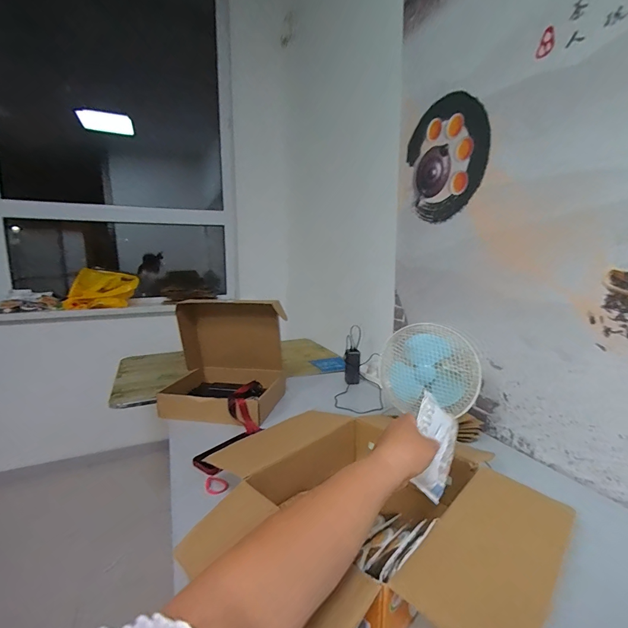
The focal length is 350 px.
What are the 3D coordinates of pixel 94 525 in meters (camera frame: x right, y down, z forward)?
(-1.355, 1.304, 2.140)

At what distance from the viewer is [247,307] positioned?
1162mm

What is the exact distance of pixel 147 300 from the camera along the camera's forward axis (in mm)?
2332

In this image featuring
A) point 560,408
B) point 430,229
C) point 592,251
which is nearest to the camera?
point 592,251

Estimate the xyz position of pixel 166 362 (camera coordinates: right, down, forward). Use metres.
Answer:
(-0.683, 0.224, 1.603)

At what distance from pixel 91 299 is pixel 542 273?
229.2cm

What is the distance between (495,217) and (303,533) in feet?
2.811

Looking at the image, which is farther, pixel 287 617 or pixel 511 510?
pixel 511 510

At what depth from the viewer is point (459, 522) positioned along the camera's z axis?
44.5 cm

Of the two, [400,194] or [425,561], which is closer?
[425,561]

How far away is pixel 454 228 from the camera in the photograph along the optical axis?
1.006 metres

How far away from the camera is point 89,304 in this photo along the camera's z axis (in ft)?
6.967

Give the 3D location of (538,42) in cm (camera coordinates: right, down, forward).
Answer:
(48.5, -58.8, 75.0)

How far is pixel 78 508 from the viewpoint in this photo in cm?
214.5

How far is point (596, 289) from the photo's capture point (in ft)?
2.237

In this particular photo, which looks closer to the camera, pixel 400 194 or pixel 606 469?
pixel 606 469

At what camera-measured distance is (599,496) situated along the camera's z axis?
2.312 ft

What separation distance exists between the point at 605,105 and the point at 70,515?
3006 mm

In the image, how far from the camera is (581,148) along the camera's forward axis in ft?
2.254

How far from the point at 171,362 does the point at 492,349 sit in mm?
1316

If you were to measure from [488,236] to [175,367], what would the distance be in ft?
4.320

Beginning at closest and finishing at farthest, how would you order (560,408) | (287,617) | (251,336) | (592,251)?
(287,617) → (592,251) → (560,408) → (251,336)

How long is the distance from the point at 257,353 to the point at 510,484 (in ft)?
2.969
